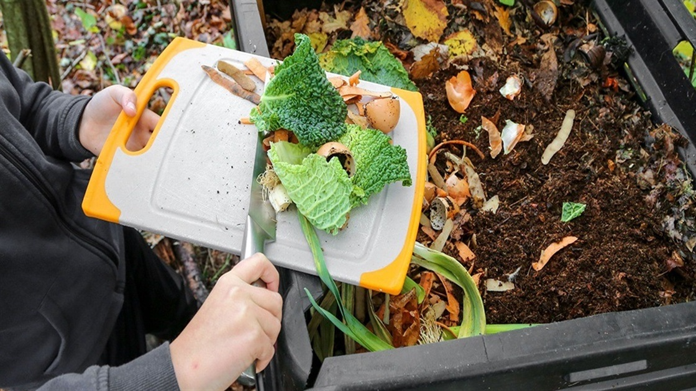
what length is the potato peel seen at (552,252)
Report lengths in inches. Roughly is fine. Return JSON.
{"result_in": 3}

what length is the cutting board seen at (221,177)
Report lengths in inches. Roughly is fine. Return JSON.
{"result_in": 14}

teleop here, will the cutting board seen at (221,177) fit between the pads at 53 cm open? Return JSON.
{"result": true}

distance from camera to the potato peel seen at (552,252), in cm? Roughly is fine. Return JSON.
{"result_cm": 88}

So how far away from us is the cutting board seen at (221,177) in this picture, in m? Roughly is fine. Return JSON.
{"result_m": 0.76}

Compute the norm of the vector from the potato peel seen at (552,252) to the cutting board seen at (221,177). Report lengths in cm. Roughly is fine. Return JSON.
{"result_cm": 44}

